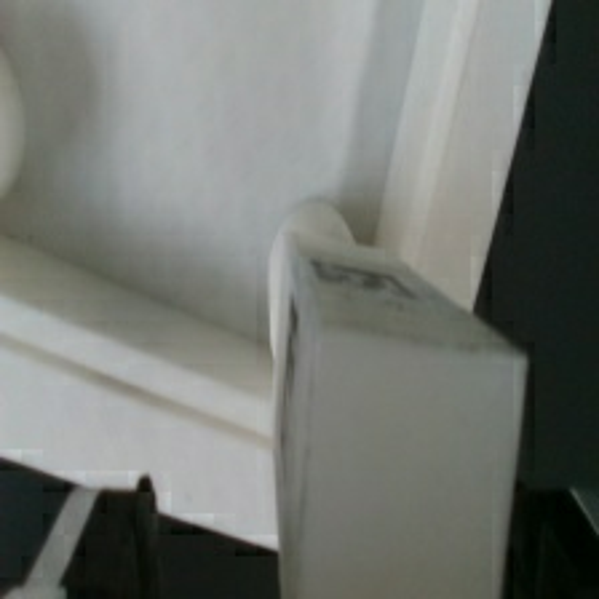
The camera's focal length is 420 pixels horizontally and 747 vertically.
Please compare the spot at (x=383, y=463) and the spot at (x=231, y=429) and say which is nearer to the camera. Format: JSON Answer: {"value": "spot at (x=383, y=463)"}
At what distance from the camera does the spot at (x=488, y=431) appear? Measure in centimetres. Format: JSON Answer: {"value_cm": 6}
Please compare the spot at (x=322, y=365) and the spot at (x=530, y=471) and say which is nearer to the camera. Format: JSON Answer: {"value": "spot at (x=322, y=365)"}
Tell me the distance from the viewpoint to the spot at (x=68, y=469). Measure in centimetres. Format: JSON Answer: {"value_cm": 13}
